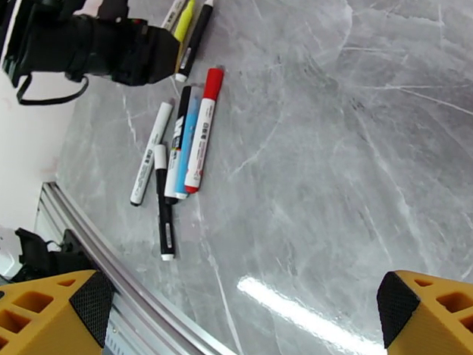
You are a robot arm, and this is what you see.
For the longest reach from an image edge to the black pen at (165, 212), should the arm enter from the left or right edge?
[A] right
[B] left
=> A
If this photo were rotated 180 degrees, which would then sit nearer the top edge, the black pen at (165, 212) or the red cap at (216, 73)?
[A] the red cap
[B] the black pen
=> B
If I pad the canvas so the black pen at (165, 212) ends up centred, which side needs no padding, right or left?
[A] right
[B] left
=> A
If the gripper shifted slightly left, as seen from its camera, would its distance to the blue pen at (197, 91) become larger or smaller?
[A] larger
[B] smaller
=> B
